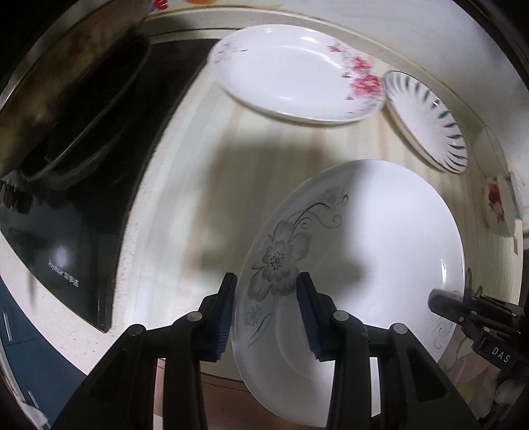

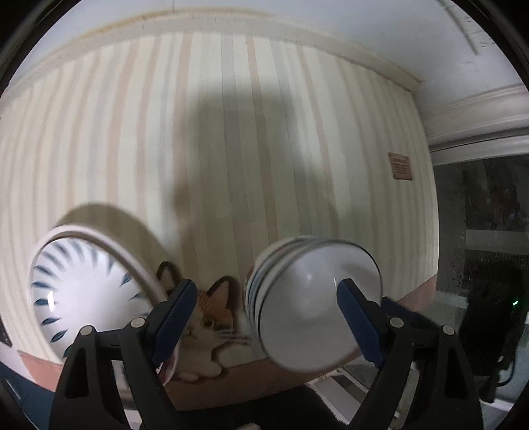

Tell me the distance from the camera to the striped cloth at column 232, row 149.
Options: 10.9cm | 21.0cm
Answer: 21.0cm
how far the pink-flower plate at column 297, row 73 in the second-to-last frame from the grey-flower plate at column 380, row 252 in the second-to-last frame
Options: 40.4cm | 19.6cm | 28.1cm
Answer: 28.1cm
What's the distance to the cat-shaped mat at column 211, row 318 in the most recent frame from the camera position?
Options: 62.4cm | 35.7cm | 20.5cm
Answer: 20.5cm
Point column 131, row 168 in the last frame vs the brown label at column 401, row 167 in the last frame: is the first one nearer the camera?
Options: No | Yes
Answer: Yes
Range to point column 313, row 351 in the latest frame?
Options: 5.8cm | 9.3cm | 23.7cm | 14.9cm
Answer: 14.9cm
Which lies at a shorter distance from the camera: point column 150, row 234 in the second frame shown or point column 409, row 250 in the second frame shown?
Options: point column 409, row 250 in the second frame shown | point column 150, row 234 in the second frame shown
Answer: point column 150, row 234 in the second frame shown
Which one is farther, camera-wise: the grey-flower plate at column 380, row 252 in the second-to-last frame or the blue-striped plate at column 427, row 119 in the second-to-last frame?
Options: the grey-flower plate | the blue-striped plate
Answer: the blue-striped plate
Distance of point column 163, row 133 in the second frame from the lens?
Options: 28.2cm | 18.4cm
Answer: 18.4cm
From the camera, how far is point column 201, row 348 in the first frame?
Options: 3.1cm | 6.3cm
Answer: 6.3cm
